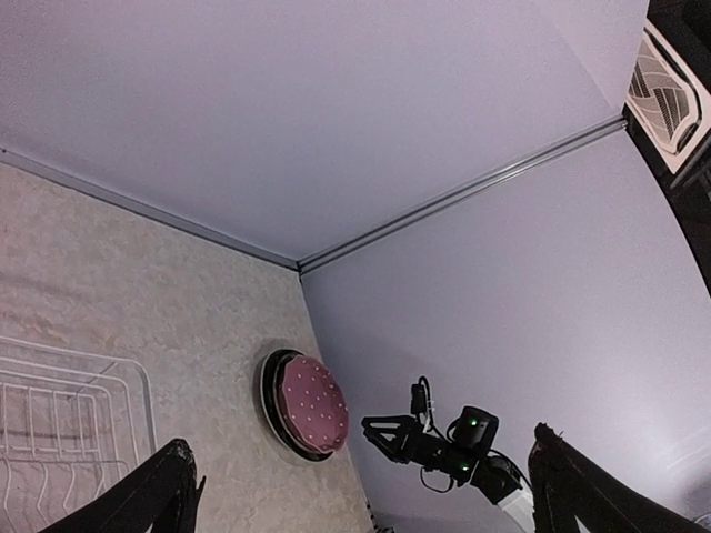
[INFO] point x=376, y=184 range from camera (inches): 31
[INFO] depth reading for point x=473, y=30 (inches): 18
[INFO] depth of point x=432, y=130 (inches): 26
[INFO] 3D dist point x=372, y=178 to point x=432, y=130 (inches): 6
[INFO] real distance point x=473, y=30 to point x=606, y=353 (inches): 28
